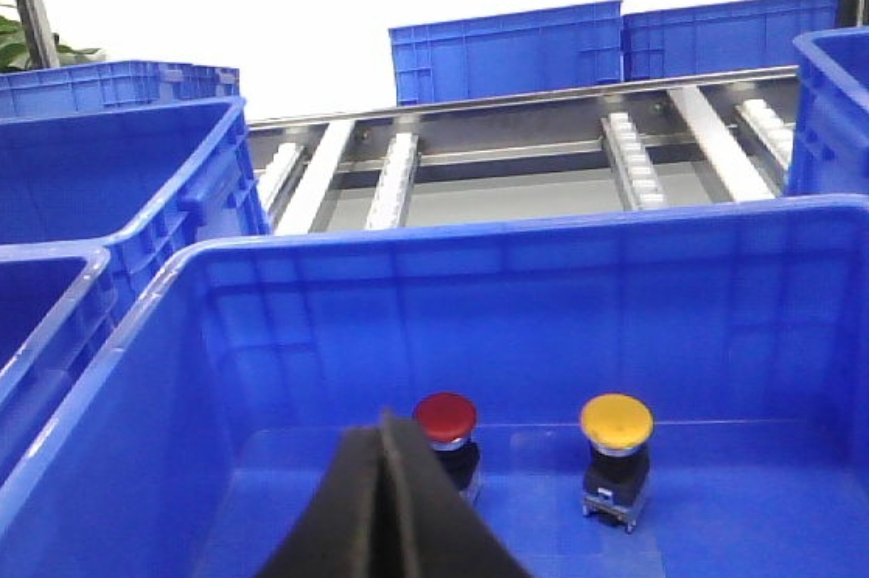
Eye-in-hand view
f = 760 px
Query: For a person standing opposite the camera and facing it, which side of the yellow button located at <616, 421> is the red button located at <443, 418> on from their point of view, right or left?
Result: right
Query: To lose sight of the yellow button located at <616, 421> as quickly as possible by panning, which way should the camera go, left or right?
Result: left
